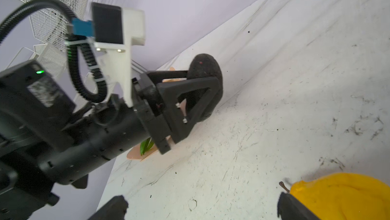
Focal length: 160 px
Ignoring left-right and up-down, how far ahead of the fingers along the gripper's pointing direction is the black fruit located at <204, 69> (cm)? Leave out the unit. 15.4
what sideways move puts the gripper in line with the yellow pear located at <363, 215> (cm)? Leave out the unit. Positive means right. +10.8
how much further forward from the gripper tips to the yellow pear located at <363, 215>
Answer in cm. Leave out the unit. 0.6
